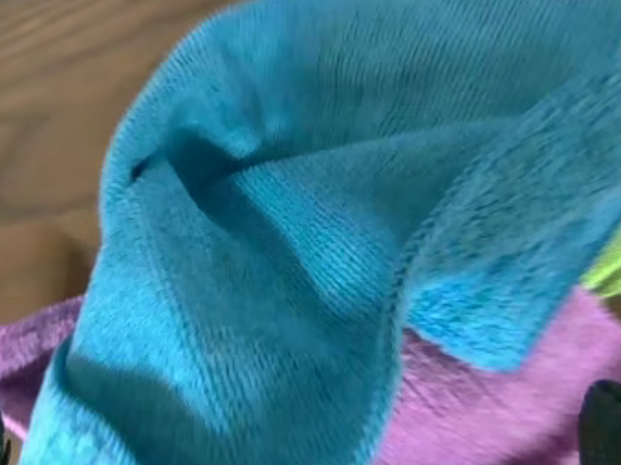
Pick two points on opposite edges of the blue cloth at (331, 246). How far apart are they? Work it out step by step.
Real size ≈ 12.4 cm
Edge pixels: (145, 91), (469, 362)
Size in pixels = √((469 - 145)² + (362 - 91)²) = 422 px
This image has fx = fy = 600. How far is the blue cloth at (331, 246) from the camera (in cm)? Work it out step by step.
Depth = focal length · real size / size in pixels = 600 · 12.4 / 422 = 17.6 cm
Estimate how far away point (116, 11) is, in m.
0.272
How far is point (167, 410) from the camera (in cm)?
14.0
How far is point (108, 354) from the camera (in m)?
0.153
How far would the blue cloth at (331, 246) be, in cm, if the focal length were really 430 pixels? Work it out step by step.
Depth = focal length · real size / size in pixels = 430 · 12.4 / 422 = 12.6 cm
